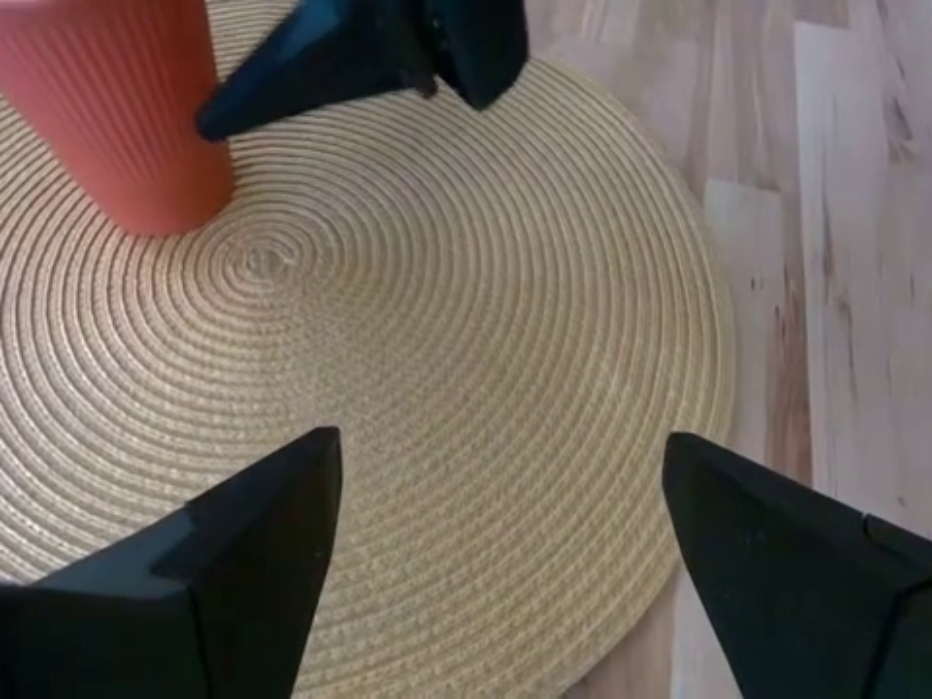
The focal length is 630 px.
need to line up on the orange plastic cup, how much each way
left: 11.8 cm, up: 7.4 cm

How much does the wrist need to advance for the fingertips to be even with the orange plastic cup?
10.8 cm

